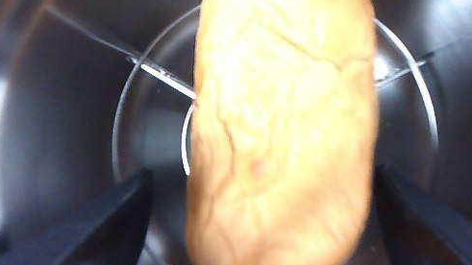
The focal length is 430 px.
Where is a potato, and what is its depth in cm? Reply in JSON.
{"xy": [280, 113], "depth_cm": 9.9}
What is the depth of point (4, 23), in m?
0.110
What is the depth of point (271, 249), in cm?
9.7
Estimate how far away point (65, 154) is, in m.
0.136
